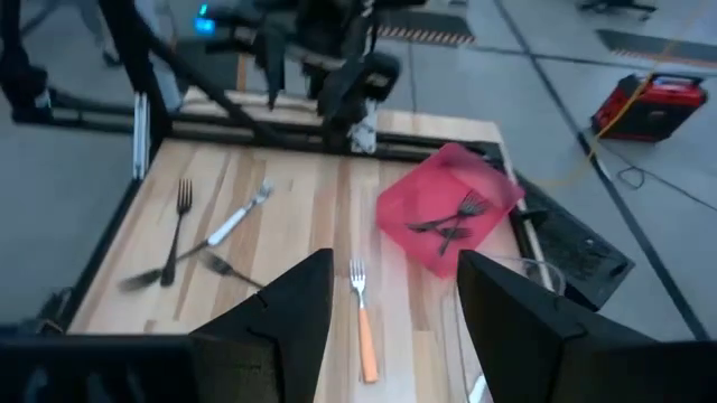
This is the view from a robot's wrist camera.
**Question:** Does pixel <496, 260> or pixel <595, 327> sit farther from the camera?
**Answer:** pixel <496, 260>

**Question:** Which one's nearer, pixel <505, 104> or pixel <383, 147>?
**Answer:** pixel <383, 147>

**Question:** Where along the depth axis is pixel <490, 34>, counting from the camera? In feet, please. Just the number.
**Answer:** 10.4

**Question:** How far away from the viewer does pixel <658, 160> sit? In feet, please. Just the number.
**Answer:** 7.7

**Question:** What depth would a depth sensor at the camera report for pixel <65, 239>? In feet, please. Just the number.
**Answer:** 5.0

